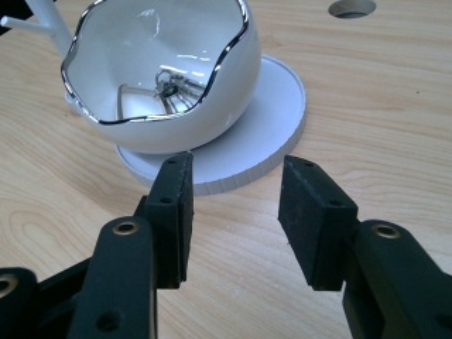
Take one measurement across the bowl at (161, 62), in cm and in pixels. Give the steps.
Real size ≈ 12.7 cm
Opposite edges: (62, 76), (256, 76)
Size in the image = 256 - 62 = 194 px
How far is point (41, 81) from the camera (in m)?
0.393
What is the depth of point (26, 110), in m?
0.355
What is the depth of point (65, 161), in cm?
28.3
